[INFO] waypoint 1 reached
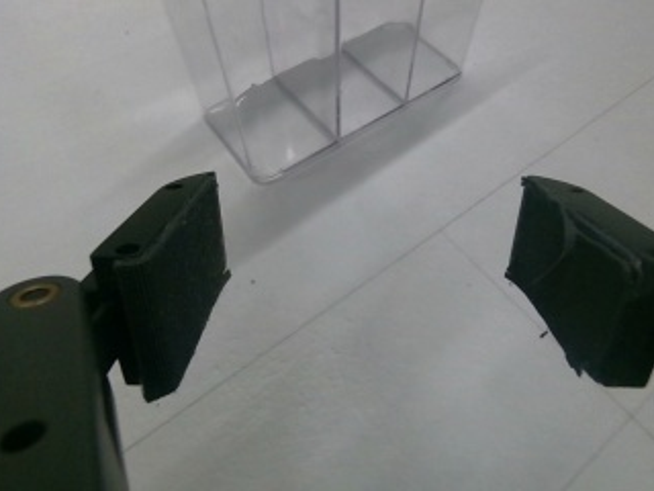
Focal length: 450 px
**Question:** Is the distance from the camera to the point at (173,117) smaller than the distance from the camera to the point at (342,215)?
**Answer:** No

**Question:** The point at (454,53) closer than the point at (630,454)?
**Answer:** No

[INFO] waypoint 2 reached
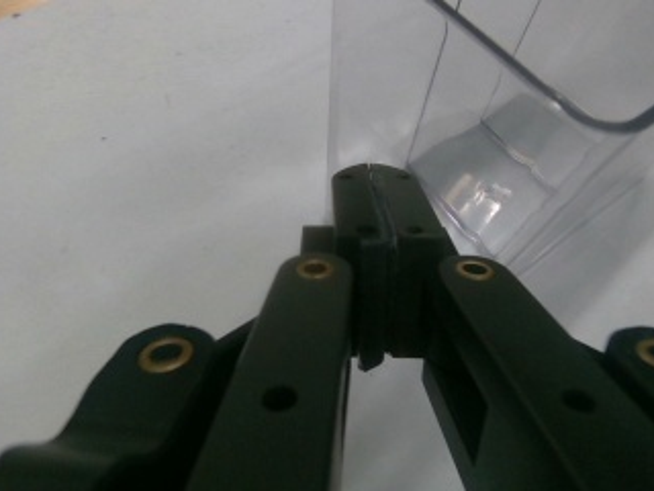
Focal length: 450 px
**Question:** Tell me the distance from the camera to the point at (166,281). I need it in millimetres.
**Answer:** It's 149 millimeters away.

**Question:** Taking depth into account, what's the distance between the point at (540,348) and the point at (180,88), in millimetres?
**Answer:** Estimated: 177 millimeters.

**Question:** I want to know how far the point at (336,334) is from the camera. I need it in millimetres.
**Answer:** The camera is 66 millimeters from the point at (336,334).

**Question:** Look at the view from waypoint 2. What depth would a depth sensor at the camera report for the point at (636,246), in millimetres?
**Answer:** I'd say 161 millimeters.

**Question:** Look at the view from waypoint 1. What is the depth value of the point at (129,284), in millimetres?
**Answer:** Maybe 75 millimeters.

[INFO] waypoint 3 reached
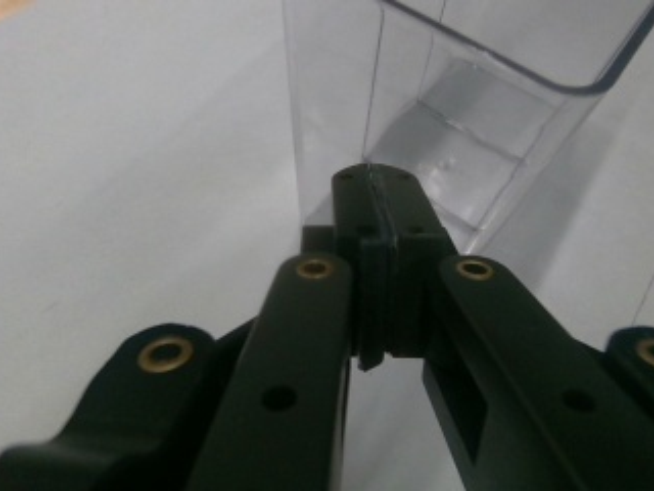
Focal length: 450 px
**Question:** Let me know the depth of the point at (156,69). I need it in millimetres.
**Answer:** Somewhere near 205 millimeters.

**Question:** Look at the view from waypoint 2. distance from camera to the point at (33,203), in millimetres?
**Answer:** Its depth is about 161 millimeters.

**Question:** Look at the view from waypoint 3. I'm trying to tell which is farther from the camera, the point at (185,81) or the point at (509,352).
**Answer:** The point at (185,81) is more distant.

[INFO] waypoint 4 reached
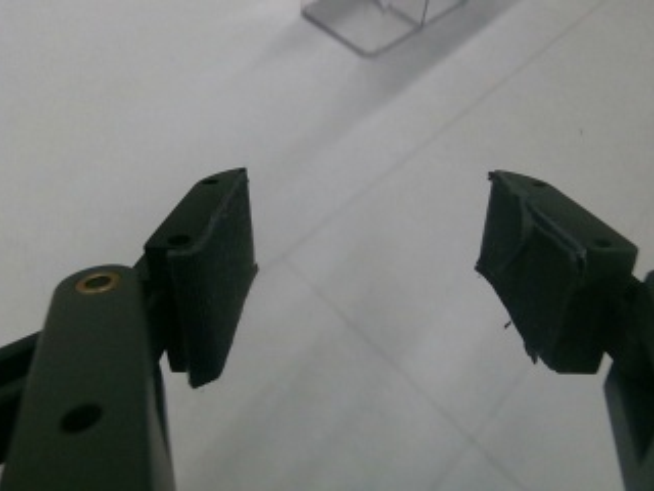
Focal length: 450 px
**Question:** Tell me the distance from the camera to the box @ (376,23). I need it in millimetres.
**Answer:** Looks like 252 millimeters.

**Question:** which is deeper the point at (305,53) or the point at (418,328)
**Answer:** It's the point at (305,53).

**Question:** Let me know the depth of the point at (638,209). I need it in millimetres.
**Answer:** Close to 189 millimeters.

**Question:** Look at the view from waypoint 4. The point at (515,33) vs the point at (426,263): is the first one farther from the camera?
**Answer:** Yes

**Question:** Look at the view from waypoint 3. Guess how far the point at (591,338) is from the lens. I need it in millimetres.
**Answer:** 146 millimeters, roughly.

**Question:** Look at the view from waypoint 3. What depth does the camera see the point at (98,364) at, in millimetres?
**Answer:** Roughly 141 millimeters.

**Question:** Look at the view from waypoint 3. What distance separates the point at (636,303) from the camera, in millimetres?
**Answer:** 152 millimeters from the camera.

